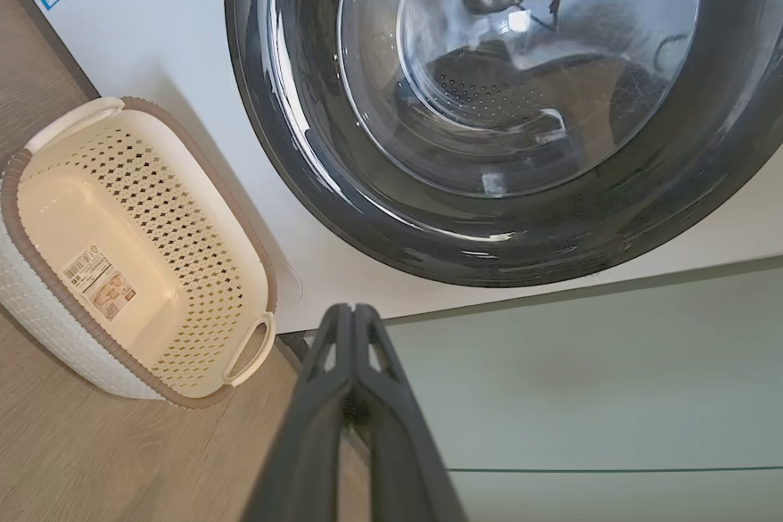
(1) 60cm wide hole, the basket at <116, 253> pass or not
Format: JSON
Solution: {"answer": true}
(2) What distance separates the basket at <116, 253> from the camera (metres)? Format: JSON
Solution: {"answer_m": 0.526}
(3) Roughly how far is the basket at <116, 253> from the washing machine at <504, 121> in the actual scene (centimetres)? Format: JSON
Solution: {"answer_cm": 46.3}
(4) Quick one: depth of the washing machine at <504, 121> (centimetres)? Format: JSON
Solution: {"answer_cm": 44.3}
